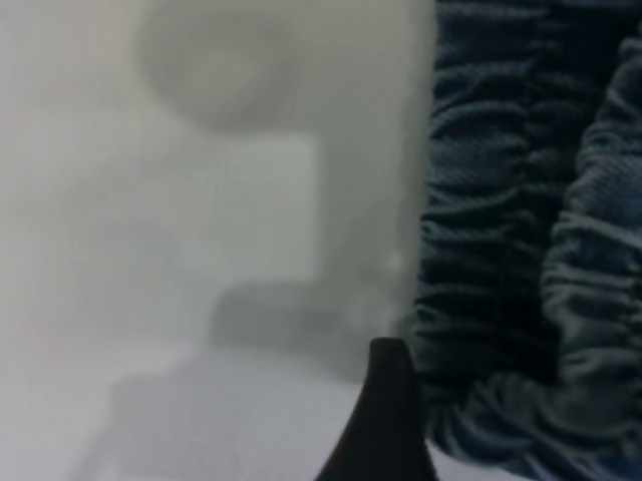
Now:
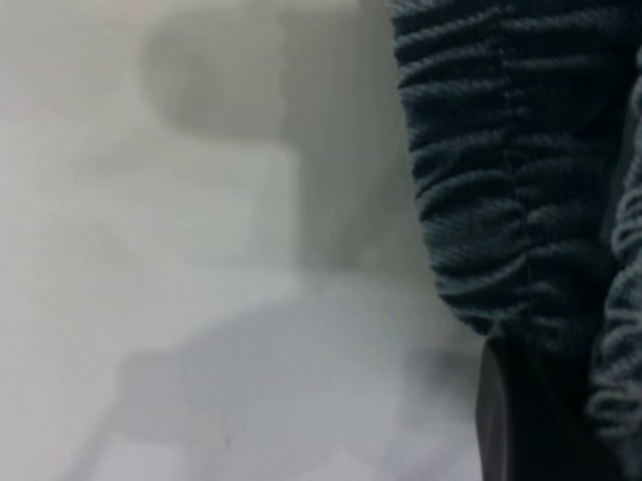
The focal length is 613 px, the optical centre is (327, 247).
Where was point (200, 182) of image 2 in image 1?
[196, 176]
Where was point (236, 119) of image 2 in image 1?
[237, 103]
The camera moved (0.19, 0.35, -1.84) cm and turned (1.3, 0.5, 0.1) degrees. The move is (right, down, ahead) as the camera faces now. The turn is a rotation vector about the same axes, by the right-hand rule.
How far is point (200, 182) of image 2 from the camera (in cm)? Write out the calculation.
In image 1: (196, 176)
Lens distortion: small
Corrected for the turn = (196, 176) rotated by (-1.3, -0.5, -0.1) degrees = (191, 190)
Disparity in x = 191 - 200 = -9 px, too small to triangulate
Depth by eye ≈ 14.8 cm
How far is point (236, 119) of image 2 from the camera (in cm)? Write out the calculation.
In image 1: (237, 103)
Lens distortion: small
Corrected for the turn = (237, 103) rotated by (-1.3, -0.5, -0.1) degrees = (232, 118)
Disparity in x = 232 - 236 = -4 px, too small to triangulate
Depth by eye ≈ 14.5 cm
